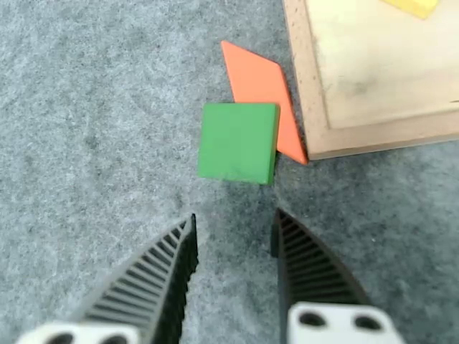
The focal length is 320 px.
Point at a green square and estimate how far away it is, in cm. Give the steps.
Position in the image: (239, 132)
Endpoints: (234, 180), (242, 103)
Apparent span = √((242 - 234)² + (180 - 103)²) = 77 px
True span ≈ 3.5 cm
Depth = focal length × true span / apparent span = 320 × 3.5 / 77 = 14.5 cm
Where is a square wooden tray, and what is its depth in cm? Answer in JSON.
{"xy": [376, 67], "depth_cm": 14.3}
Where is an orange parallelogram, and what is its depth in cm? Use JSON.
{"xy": [257, 79], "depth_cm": 15.4}
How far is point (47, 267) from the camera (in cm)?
16.3
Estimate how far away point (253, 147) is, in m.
0.141
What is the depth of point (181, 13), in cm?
17.8
